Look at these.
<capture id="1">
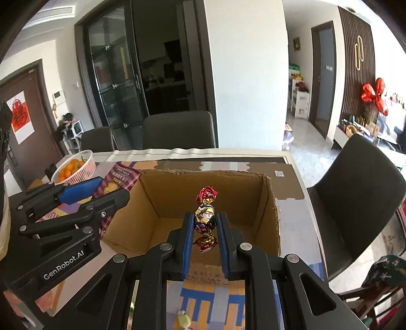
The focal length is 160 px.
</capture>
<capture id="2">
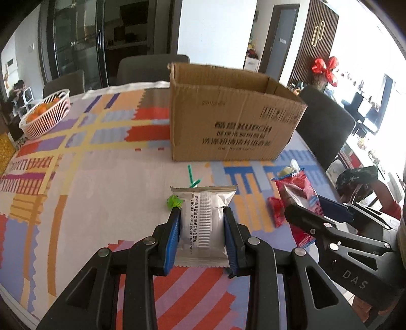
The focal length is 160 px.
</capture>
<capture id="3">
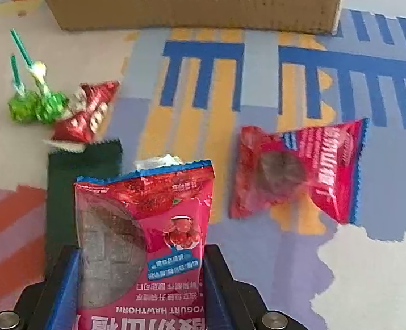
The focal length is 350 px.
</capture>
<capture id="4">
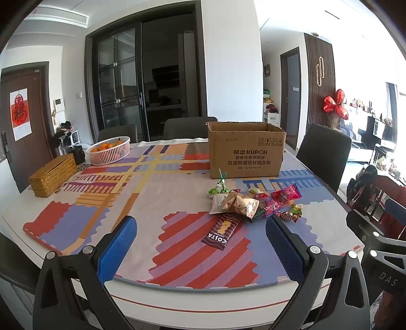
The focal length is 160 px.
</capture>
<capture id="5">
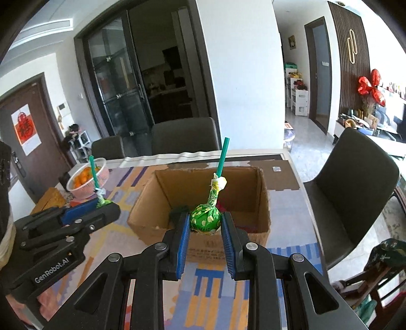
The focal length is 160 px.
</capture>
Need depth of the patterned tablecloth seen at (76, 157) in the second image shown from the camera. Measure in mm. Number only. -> 272
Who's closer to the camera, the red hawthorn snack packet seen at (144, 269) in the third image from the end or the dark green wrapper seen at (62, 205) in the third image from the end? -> red hawthorn snack packet
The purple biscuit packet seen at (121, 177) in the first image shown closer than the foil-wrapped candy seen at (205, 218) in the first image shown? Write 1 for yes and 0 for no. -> 0
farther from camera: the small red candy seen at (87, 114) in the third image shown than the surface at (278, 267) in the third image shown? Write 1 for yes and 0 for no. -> 1
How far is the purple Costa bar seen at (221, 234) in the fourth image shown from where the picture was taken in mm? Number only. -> 284
